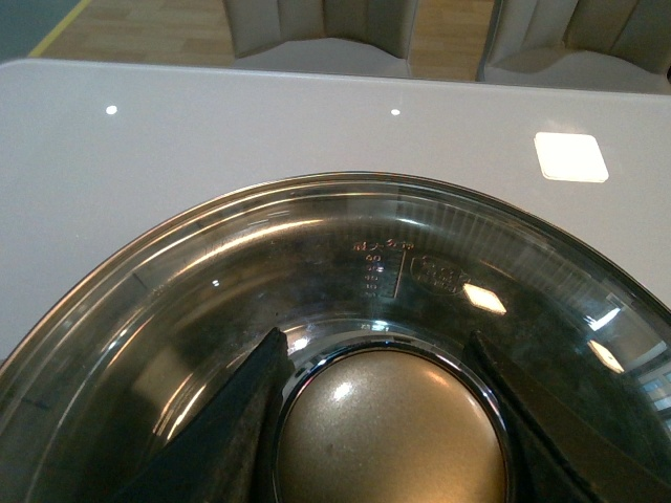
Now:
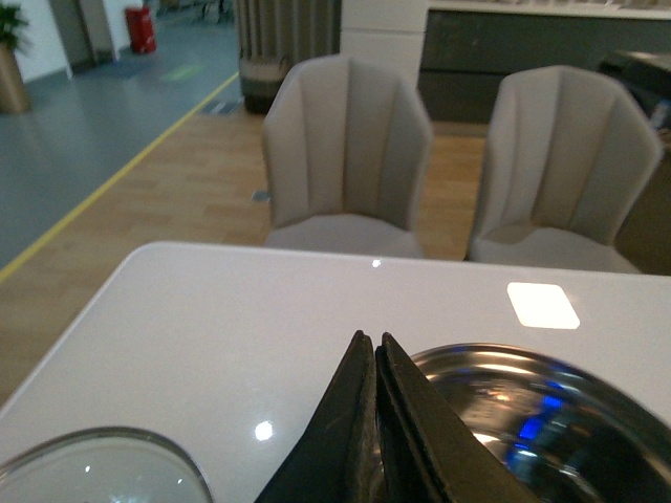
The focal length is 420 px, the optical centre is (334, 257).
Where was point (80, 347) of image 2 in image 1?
out of view
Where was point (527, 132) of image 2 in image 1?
out of view
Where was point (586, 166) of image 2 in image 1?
out of view
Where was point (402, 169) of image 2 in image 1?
out of view
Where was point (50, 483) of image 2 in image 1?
out of view
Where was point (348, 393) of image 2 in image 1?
on the gripper
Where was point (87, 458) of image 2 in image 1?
out of view
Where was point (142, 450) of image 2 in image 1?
out of view
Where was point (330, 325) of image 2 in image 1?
[222, 168]
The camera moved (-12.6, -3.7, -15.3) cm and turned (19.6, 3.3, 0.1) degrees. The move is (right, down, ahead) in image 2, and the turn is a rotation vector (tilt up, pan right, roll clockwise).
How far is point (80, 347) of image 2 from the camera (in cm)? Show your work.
Same point in image 1: out of view, so can't triangulate
Depth ≈ 51.0 cm
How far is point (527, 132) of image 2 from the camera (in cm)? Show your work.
Same point in image 1: out of view, so can't triangulate
Depth ≈ 108.2 cm
